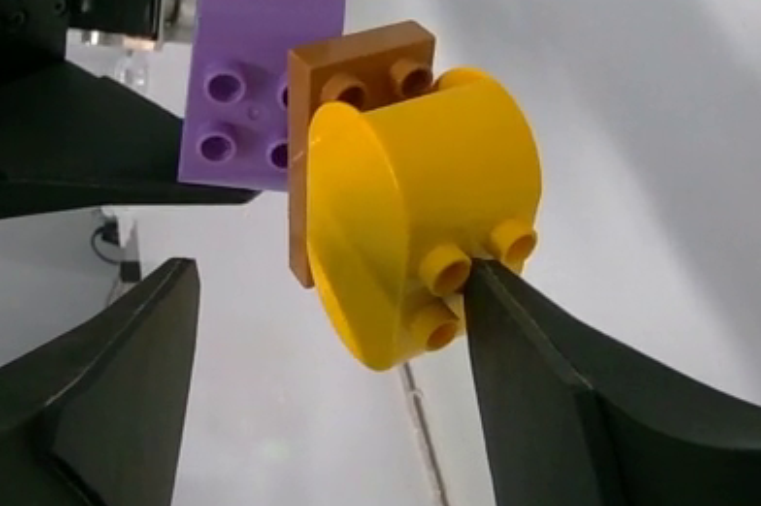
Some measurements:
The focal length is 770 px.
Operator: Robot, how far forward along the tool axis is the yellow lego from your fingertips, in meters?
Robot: Roughly 0.009 m.
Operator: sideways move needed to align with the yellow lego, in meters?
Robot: 0.018 m to the right.
